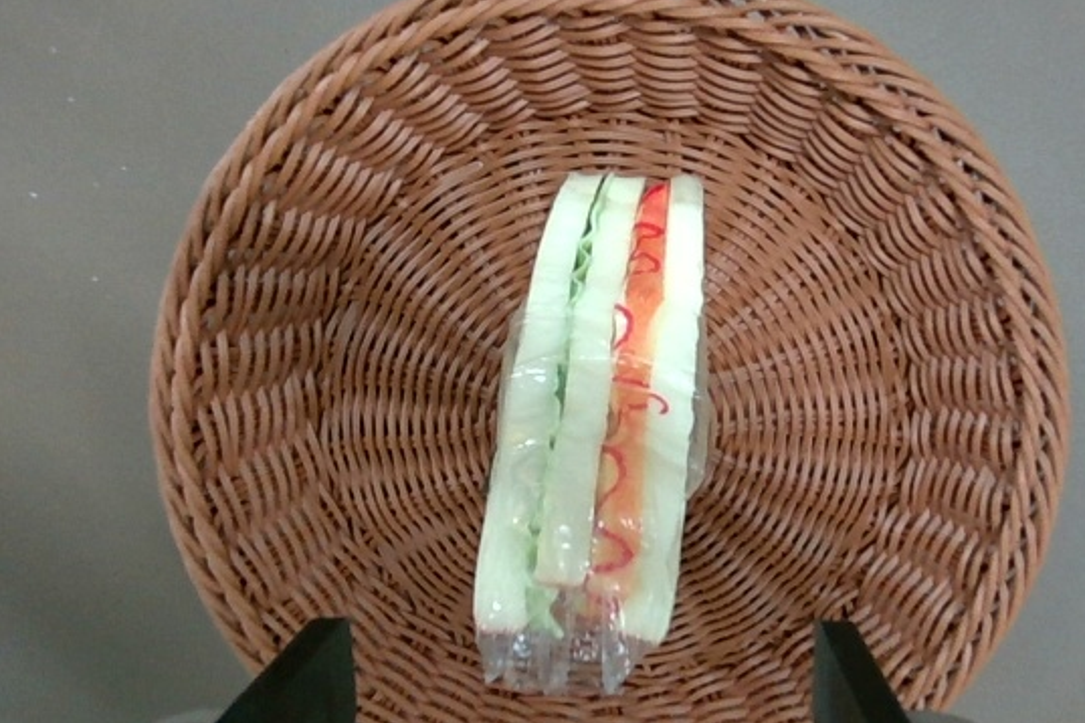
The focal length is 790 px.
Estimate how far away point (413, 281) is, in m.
0.280
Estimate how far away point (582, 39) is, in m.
0.237
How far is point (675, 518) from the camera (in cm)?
19.3
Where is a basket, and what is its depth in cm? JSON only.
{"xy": [906, 394], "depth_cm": 28.9}
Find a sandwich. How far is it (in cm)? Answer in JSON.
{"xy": [593, 435], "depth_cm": 19.4}
